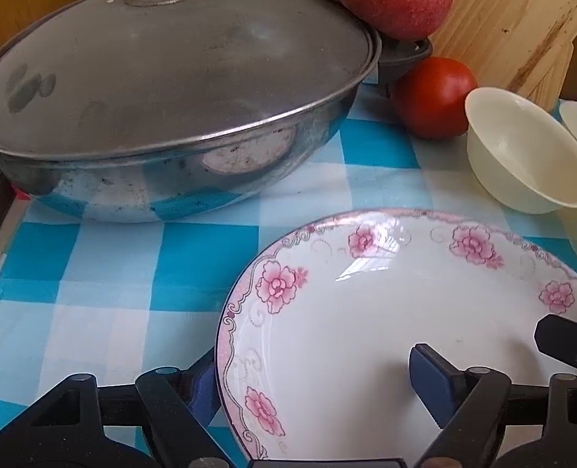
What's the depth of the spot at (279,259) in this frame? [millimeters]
165 mm.
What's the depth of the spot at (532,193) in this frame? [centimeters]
20.6 cm.
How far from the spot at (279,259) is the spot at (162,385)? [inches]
3.3 in.
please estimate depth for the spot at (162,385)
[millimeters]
90 mm.
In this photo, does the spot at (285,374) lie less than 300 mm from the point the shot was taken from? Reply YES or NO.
YES.
